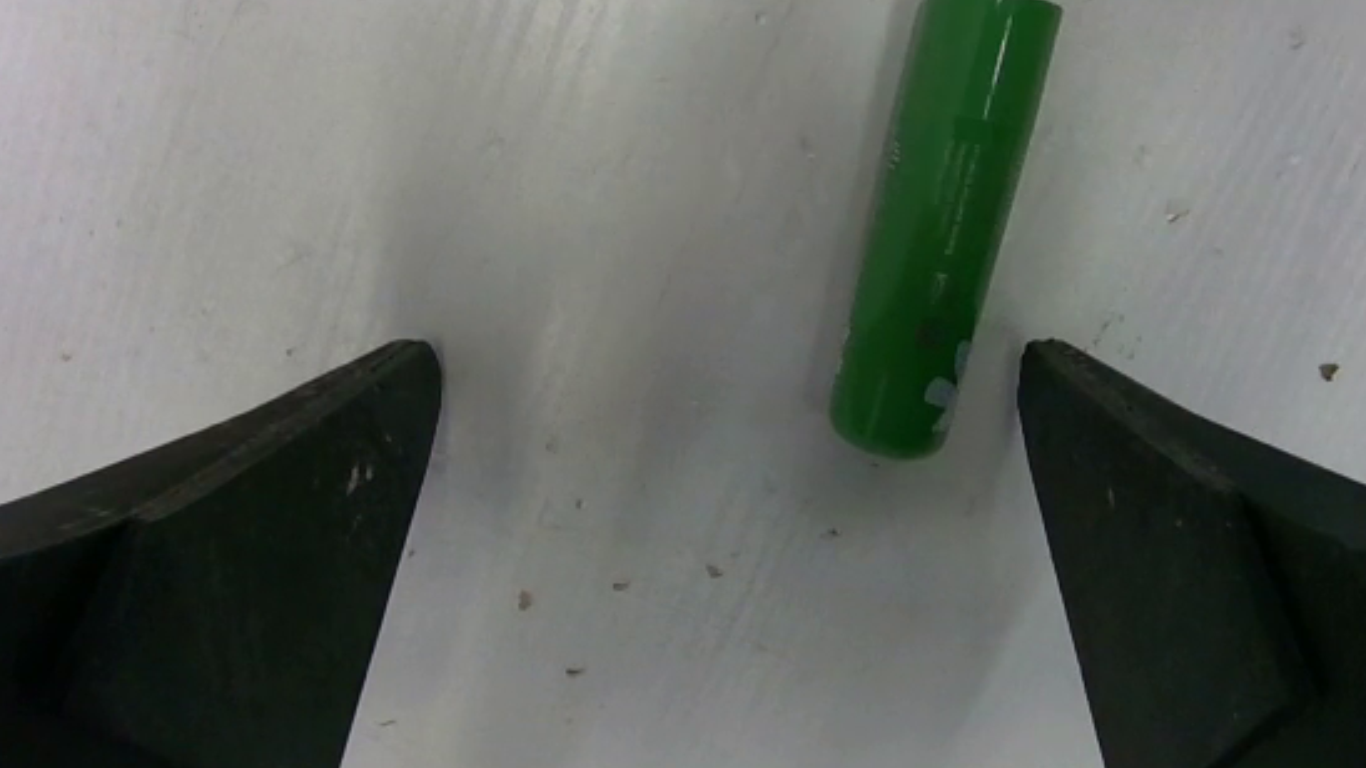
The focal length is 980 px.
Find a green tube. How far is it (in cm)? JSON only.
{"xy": [985, 38], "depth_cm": 12.8}
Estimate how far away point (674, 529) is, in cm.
15.9
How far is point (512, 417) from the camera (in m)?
0.153
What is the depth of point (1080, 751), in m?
0.173
